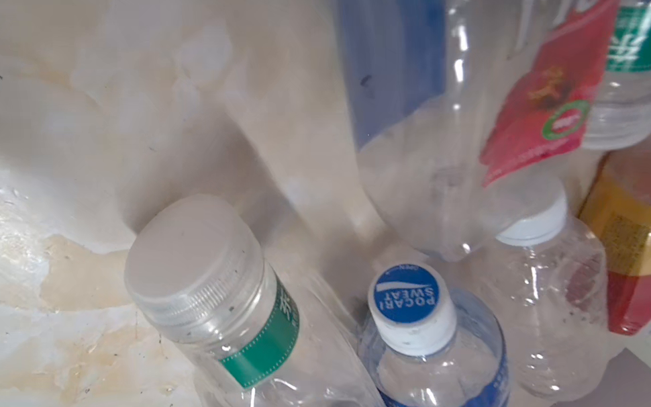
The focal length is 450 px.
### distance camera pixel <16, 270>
12.1 centimeters

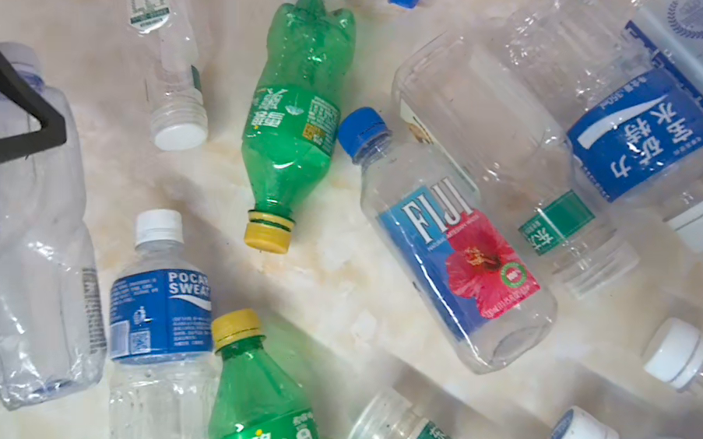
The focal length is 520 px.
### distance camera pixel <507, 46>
34.0 centimeters

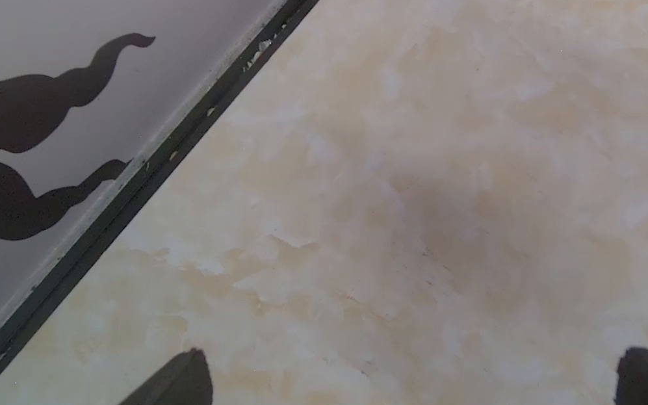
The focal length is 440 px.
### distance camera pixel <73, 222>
32.8 centimeters

